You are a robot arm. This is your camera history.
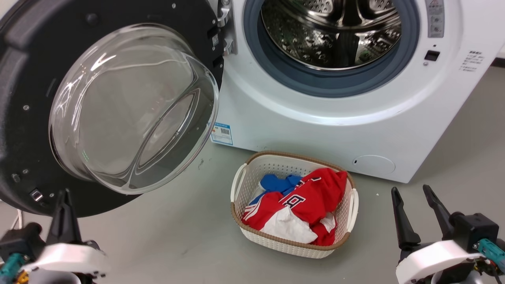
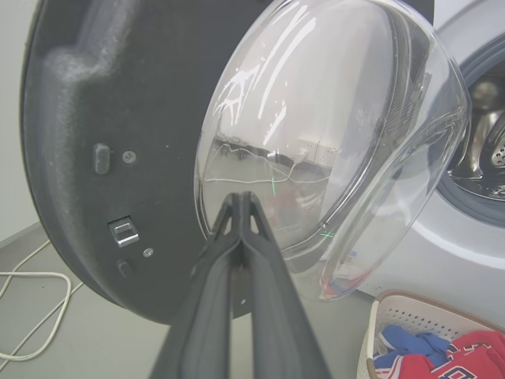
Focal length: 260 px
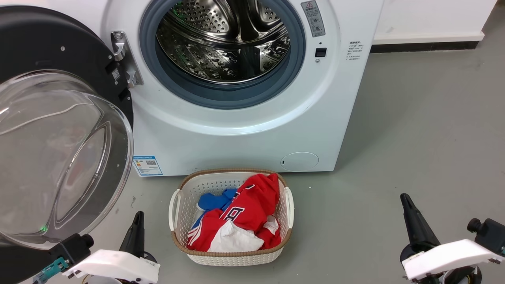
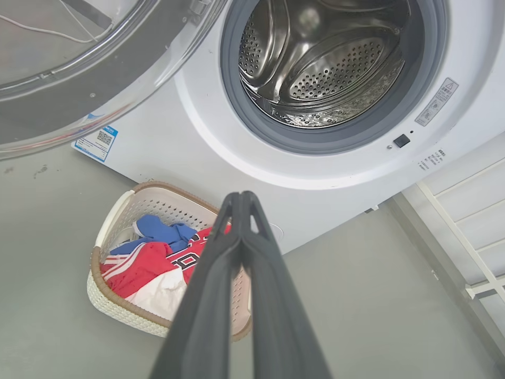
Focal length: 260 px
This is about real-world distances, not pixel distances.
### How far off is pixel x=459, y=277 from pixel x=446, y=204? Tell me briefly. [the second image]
It's about 16.6 cm.

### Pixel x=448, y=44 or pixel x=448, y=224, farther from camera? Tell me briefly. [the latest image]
Looks like pixel x=448, y=224.

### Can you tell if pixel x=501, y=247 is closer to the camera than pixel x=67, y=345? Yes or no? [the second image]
Yes

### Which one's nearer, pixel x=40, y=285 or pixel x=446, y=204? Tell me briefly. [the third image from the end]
It looks like pixel x=446, y=204 is nearer.

